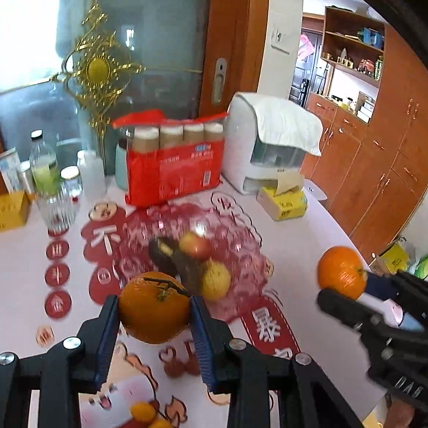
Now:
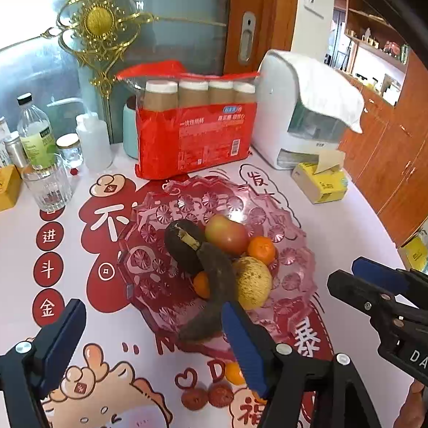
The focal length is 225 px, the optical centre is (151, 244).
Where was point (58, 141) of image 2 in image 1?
[62, 173]
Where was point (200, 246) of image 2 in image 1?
[175, 255]
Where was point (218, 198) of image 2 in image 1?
[190, 220]
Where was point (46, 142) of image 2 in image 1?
[53, 173]
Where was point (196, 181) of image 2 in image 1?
[173, 207]
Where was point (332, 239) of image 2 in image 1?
[291, 249]
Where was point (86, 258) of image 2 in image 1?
[88, 267]
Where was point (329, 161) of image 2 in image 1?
[287, 183]
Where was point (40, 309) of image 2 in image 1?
[52, 306]
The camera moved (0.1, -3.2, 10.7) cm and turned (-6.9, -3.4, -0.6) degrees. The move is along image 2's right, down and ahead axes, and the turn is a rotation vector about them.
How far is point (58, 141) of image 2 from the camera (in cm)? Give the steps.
In image 1: (62, 173)
Lens distortion: too large to triangulate
Depth ≈ 44.2 cm
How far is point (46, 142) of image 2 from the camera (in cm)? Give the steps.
In image 1: (53, 173)
Lens distortion: too large to triangulate
Depth ≈ 40.3 cm
